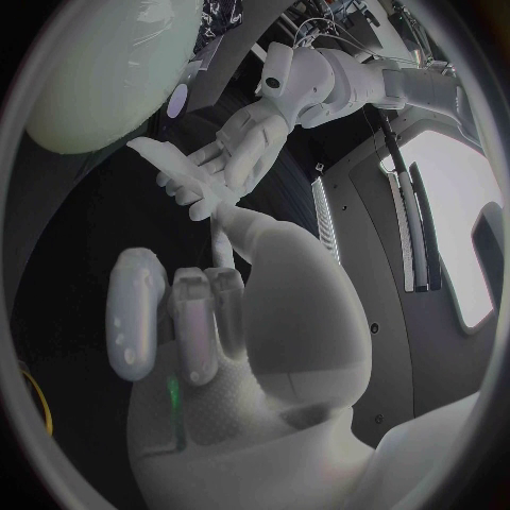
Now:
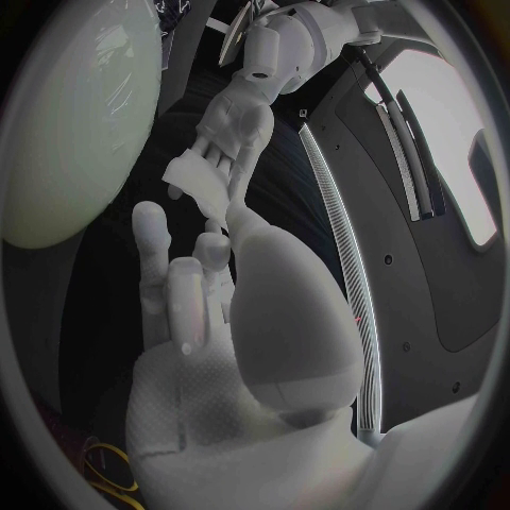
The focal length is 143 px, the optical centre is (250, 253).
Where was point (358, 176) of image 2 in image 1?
[359, 240]
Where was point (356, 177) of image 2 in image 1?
[356, 241]
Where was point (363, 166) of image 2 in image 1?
[366, 231]
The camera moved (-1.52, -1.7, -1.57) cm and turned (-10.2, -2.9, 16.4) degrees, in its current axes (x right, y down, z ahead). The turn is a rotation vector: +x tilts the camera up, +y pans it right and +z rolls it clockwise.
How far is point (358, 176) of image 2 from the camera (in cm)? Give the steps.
In image 1: (359, 240)
Lens distortion: too large to triangulate
Estimated depth ~ 123.7 cm
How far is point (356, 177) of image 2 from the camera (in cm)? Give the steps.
In image 1: (356, 241)
Lens distortion: too large to triangulate
Estimated depth ~ 126.3 cm
